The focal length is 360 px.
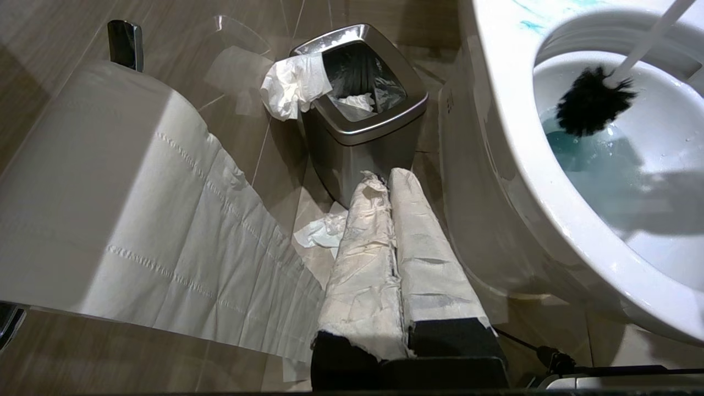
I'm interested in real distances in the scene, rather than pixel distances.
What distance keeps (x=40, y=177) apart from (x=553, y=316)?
78.3cm

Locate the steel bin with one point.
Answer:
[359, 117]

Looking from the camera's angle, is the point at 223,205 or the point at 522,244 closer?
the point at 223,205

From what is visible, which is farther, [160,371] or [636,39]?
[636,39]

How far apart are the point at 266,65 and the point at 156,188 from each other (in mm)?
419

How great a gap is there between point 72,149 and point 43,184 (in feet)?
0.06

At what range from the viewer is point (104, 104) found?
0.487 ft

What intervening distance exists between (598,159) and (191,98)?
59.7 cm

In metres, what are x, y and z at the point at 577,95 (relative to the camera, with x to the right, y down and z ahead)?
(0.337, -0.157, 0.525)

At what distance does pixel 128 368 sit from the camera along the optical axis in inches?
11.45

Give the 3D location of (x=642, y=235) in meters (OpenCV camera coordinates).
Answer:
(0.389, 0.046, 0.469)

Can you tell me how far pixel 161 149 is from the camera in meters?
0.16

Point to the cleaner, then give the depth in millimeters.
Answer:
(583, 159), 582 millimeters

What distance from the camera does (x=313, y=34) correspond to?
0.76 m

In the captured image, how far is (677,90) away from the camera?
49.6 cm

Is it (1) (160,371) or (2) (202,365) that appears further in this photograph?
(2) (202,365)

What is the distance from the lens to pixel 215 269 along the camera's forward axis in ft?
0.71

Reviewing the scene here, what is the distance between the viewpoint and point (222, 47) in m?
0.39

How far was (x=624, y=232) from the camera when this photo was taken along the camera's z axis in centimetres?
47.8

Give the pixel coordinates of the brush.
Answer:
(591, 102)
